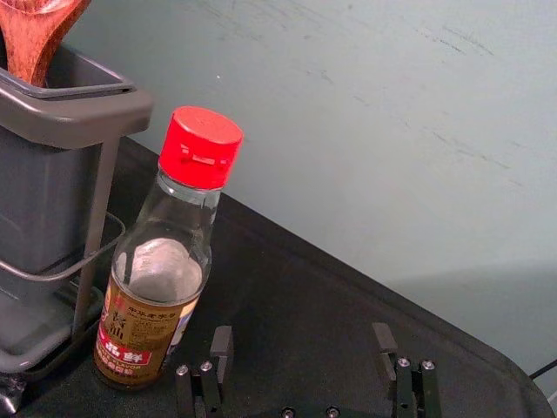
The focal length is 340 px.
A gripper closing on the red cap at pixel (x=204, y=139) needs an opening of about 1.1 in.
